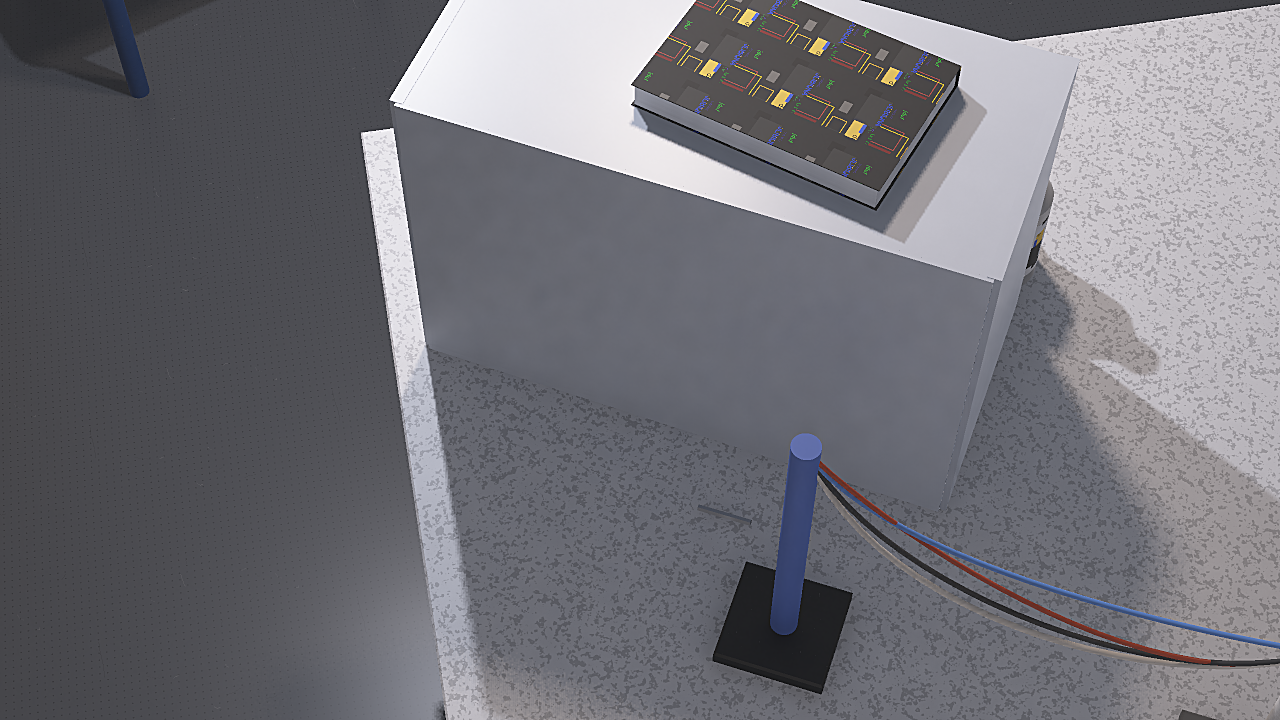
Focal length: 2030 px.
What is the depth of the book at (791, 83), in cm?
160.5
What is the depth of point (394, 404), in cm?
260.1
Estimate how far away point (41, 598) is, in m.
2.441
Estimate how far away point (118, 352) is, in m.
2.647
